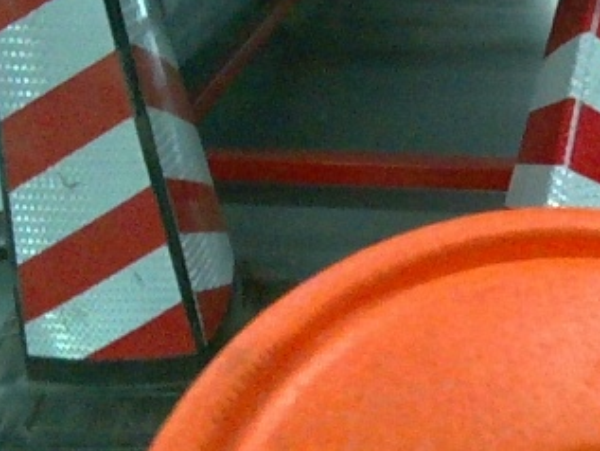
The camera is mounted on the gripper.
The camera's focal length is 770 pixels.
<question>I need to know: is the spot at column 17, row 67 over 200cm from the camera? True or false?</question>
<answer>false</answer>
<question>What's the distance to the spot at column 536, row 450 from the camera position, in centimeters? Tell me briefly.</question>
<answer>The camera is separated from the spot at column 536, row 450 by 7.5cm.</answer>
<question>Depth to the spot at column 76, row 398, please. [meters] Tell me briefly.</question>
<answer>The range from the camera to the spot at column 76, row 398 is 0.869m.</answer>
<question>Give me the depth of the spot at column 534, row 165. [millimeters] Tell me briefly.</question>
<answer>Measured from the camera, the spot at column 534, row 165 is 781mm away.</answer>
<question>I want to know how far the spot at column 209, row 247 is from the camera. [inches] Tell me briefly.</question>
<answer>The spot at column 209, row 247 lies at roughly 34.9in from the camera.</answer>
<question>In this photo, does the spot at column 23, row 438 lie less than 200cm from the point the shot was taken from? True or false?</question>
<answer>true</answer>
